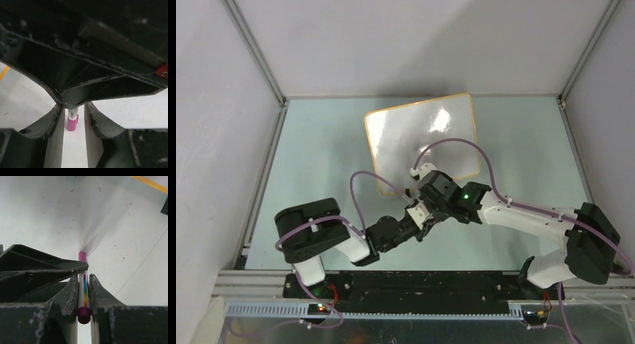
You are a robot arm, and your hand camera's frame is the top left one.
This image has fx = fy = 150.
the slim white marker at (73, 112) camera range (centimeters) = 15.0
